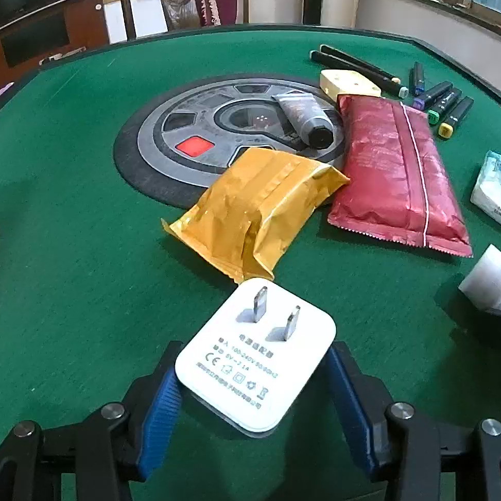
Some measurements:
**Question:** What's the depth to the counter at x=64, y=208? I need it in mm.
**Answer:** 184

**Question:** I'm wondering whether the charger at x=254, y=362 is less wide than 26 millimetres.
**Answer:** No

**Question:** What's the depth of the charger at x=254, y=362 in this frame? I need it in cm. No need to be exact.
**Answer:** 10

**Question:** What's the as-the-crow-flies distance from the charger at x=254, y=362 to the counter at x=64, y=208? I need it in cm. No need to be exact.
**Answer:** 17

